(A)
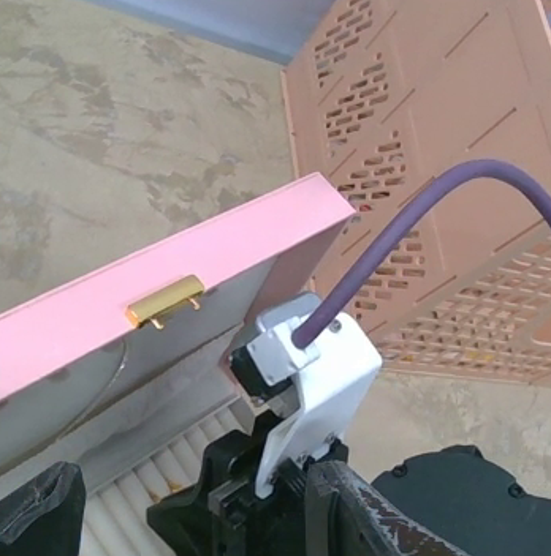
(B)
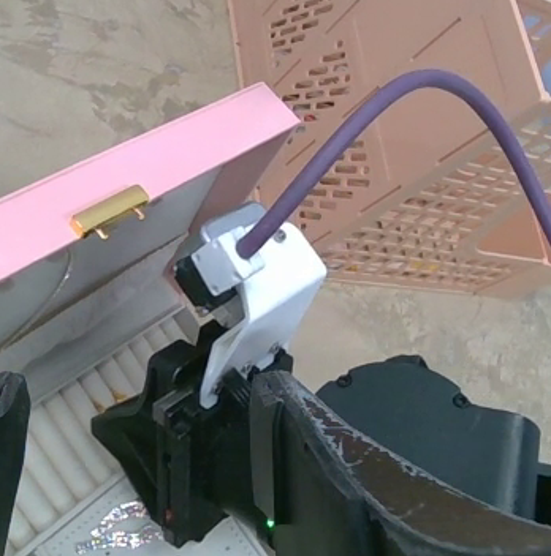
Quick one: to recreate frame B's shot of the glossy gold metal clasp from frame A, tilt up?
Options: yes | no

no

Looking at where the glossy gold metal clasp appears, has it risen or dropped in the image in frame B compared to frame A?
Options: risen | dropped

risen

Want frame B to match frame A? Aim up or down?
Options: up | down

up

